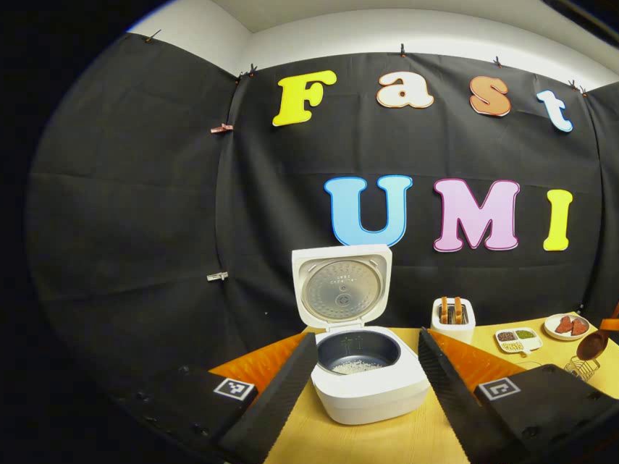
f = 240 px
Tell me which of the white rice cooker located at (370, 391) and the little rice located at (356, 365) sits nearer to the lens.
The white rice cooker

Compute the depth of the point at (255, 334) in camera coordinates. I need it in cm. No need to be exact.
~104 cm

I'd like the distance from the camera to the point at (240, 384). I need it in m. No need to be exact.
~0.08 m

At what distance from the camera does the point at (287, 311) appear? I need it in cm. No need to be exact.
~102 cm

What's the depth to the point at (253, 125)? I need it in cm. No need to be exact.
~96 cm

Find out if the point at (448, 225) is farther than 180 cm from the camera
No

